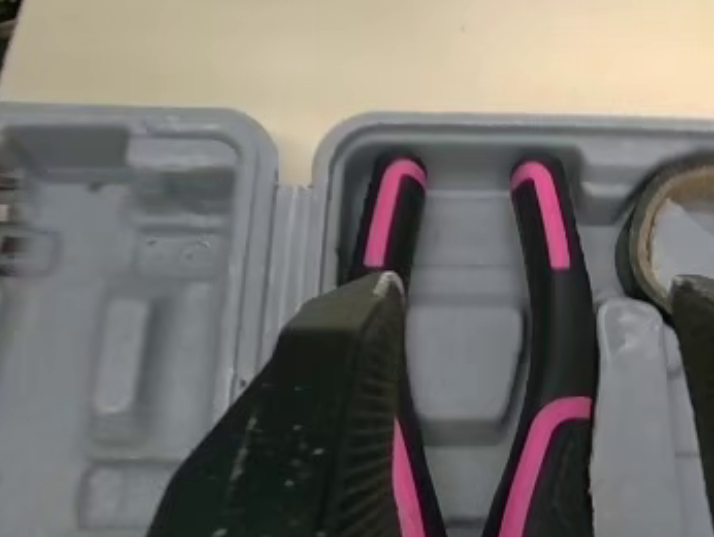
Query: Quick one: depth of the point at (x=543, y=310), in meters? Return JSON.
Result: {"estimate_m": 0.167}
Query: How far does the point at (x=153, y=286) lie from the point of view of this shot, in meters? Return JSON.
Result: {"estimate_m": 0.187}
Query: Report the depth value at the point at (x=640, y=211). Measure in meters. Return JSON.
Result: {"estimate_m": 0.177}
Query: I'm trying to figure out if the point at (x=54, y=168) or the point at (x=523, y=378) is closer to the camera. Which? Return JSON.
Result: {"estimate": "point at (x=523, y=378)"}
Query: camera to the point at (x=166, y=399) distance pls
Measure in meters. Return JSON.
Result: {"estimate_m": 0.175}
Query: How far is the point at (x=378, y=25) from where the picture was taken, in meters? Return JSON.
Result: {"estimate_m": 0.220}
